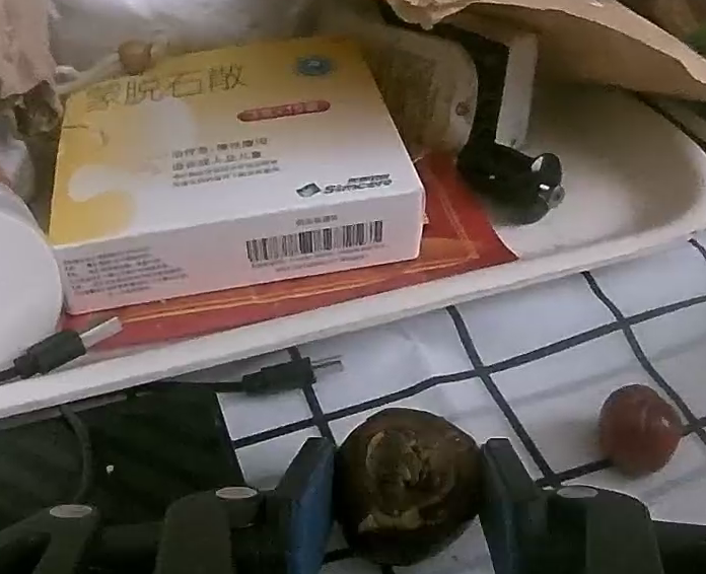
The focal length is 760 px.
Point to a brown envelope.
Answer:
(497, 14)

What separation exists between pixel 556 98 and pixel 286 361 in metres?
0.174

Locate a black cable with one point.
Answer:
(47, 354)

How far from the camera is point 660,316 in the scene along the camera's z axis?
0.216 meters

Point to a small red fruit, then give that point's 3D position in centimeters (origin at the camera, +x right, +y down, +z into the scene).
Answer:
(637,429), at (6.8, 3.5, 17.1)

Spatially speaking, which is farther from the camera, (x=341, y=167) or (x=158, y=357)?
(x=341, y=167)

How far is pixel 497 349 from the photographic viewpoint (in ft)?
0.682

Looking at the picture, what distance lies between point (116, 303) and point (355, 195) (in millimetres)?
74

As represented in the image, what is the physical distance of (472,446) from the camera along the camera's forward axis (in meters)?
0.146

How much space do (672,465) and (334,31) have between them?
19.7cm

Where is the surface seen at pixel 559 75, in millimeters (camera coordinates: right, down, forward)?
(83, -86, 291)

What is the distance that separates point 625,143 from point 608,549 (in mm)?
229

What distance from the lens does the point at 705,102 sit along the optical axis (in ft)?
0.942

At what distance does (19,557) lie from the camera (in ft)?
0.281

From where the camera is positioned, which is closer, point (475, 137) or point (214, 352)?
point (214, 352)

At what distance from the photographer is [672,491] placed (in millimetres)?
169

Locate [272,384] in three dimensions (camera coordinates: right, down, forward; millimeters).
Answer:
(-21, 26, 198)

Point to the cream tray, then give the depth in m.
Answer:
[629, 209], 0.251 m

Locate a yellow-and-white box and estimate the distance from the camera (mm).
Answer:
(233, 176), 218 mm

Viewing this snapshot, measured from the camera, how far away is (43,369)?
186mm

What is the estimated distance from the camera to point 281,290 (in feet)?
0.706

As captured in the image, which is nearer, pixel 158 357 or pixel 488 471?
pixel 488 471

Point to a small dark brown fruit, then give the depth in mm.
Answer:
(409, 498), 136 mm
